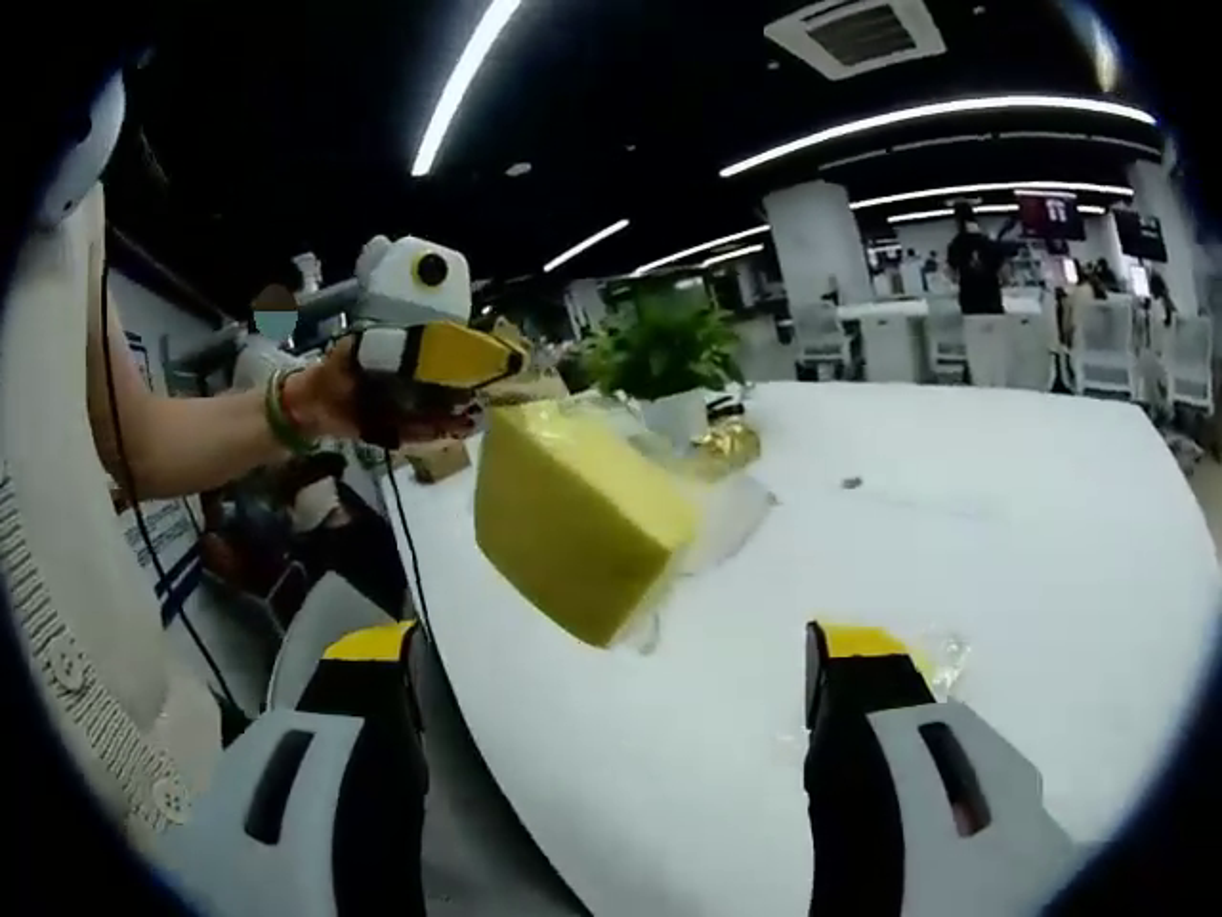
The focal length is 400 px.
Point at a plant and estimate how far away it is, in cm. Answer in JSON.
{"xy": [673, 348], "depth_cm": 81.8}
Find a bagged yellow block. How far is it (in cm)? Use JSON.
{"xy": [583, 524], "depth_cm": 12.9}
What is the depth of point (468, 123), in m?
2.155
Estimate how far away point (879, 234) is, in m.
3.965
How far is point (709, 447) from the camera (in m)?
0.703
